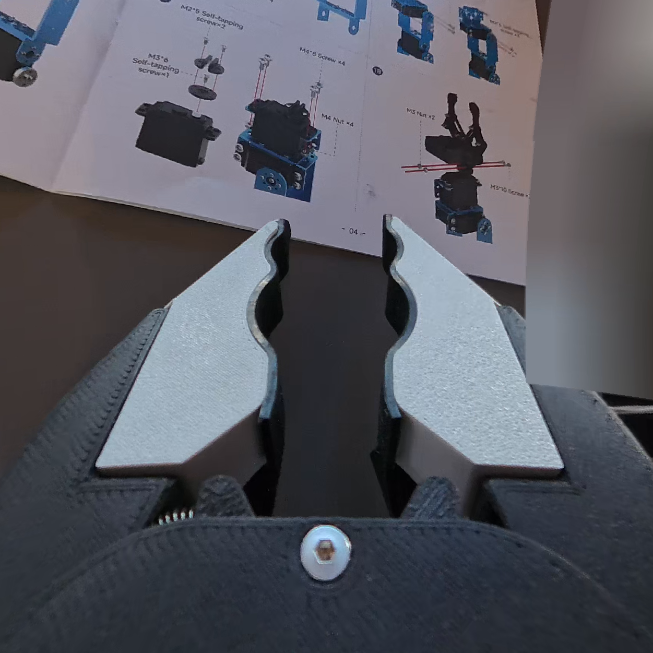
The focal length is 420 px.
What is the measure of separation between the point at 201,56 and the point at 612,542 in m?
0.191

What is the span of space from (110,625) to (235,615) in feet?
0.043

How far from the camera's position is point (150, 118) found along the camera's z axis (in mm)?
147

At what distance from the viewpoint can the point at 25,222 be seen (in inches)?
5.27

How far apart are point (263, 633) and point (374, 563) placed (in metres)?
0.014

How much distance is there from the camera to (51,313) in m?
0.132

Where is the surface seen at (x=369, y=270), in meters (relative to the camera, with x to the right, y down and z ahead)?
(0.017, -0.024, 0.162)

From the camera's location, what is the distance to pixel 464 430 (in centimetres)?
7.1

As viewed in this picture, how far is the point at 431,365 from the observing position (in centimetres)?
8.1

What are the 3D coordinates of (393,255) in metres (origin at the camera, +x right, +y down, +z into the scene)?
(0.019, -0.021, 0.117)

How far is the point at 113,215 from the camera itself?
14.1cm

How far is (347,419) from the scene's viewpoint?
0.150 m

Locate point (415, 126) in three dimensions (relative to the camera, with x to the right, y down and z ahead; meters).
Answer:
(0.042, -0.094, 0.180)

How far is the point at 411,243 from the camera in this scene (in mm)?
114

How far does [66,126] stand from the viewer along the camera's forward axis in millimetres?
138
